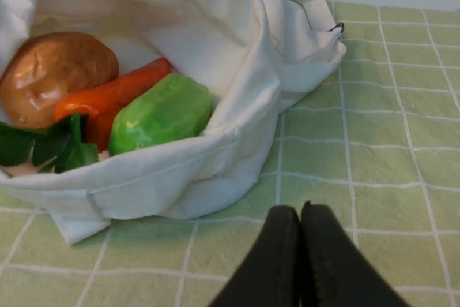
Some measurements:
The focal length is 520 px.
Let me know the length of the tan potato located at 63,63. Answer in cm. No need to be exact. Digits only.

8

Depth estimate for the bag located at 219,13, please. Answer in cm. No need to be exact. Digits only.

36

how far away is the tan potato located at 63,63 from the bag located at 219,13
Answer in cm. No need to be exact. Digits only.

11

